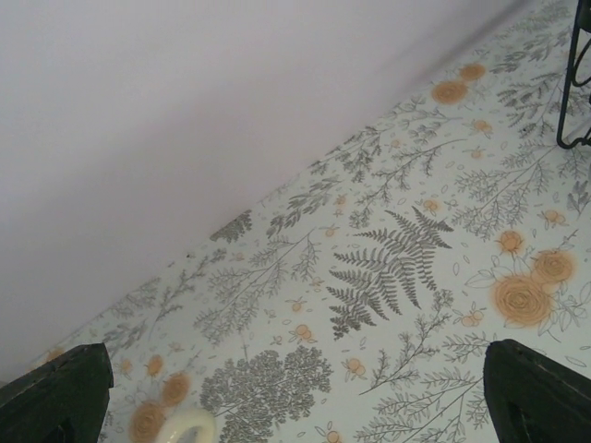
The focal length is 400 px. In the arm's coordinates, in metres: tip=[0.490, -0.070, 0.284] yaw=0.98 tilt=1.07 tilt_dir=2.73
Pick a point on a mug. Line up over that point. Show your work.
Mug: at (188, 419)
Spot straight below the gripper: below the image
Gap right in the image ≈ -0.157 m
Gap up in the image ≈ 0.025 m
Image right, in the arm's axes = (cos(yaw), sin(yaw)) = (cos(0.98), sin(0.98)) = (0.557, 0.830)
Image up, in the arm's axes = (-sin(yaw), cos(yaw)) = (-0.830, 0.557)
Move = gap right × image right + gap up × image up = -0.157 × (0.557, 0.830) + 0.025 × (-0.830, 0.557) = (-0.108, -0.116) m
New position = tip + move = (0.490, -0.070) + (-0.108, -0.116) = (0.382, -0.186) m
Distance to move = √((-0.108)² + (-0.116)²) = 0.158 m
Lined up to begin with (within 0.02 m)? 0.158 ≥ 0.02, so no
